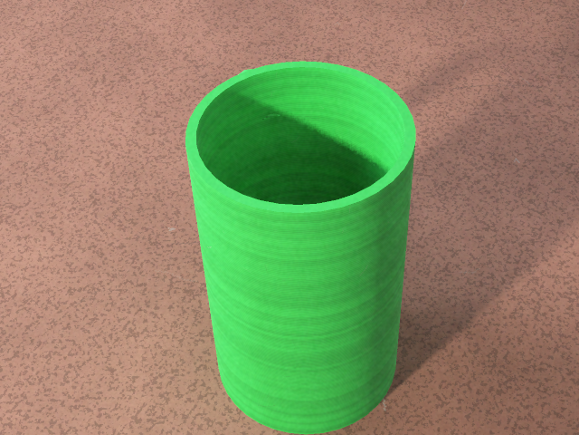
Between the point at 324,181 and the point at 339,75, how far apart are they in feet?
0.152

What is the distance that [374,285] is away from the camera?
0.898 feet

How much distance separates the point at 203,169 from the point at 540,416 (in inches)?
6.02

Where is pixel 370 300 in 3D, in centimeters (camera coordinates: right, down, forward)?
(2.4, 2.5, 27.8)

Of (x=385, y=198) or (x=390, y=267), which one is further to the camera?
(x=390, y=267)

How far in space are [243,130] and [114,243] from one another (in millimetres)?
113

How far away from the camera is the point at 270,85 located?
28.8 cm

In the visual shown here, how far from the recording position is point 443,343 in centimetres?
34.4

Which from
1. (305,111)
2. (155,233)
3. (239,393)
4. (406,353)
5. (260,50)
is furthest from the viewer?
(260,50)

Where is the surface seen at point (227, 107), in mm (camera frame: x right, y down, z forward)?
(-19, -33, 283)

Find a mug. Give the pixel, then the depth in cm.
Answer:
(308,262), 25.5 cm

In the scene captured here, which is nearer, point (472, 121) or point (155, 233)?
point (155, 233)

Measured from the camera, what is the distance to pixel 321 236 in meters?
0.248

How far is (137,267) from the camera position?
1.230 feet

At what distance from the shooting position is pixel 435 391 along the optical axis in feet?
1.082

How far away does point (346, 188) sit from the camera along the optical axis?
316 millimetres

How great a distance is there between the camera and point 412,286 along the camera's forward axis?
1.192 ft

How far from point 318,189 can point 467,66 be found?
172 mm
